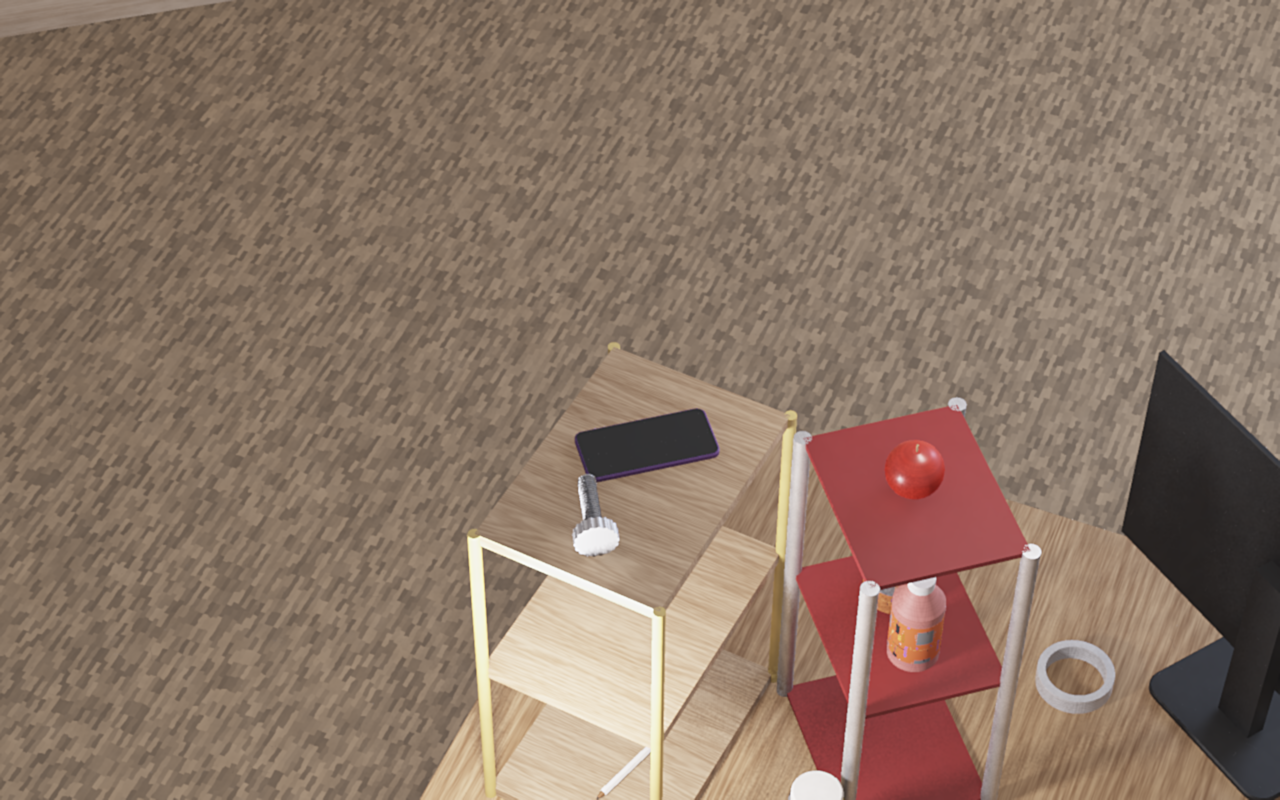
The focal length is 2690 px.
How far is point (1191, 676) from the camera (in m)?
3.347
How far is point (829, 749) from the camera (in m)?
3.273
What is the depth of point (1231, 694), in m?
3.274
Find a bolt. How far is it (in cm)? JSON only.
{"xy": [593, 525], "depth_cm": 282.5}
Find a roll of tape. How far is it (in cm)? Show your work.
Pixel: (1074, 700)
Edges: (1037, 669), (1112, 684)
Span in pixels = sqrt((1112 - 1037)^2 + (684 - 669)^2) = 76 px
True span ≈ 9.9 cm
Depth = focal length * true span / span in pixels = 2690 * 9.9 / 76 = 350.4 cm
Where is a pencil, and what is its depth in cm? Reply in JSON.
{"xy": [624, 772], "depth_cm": 322.9}
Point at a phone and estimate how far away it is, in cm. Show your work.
Pixel: (647, 445)
Edges: (580, 458), (712, 431)
Span in pixels = sqrt((712 - 580)^2 + (458 - 431)^2) = 135 px
True span ≈ 15.0 cm
Depth = focal length * true span / span in pixels = 2690 * 15.0 / 135 = 298.9 cm
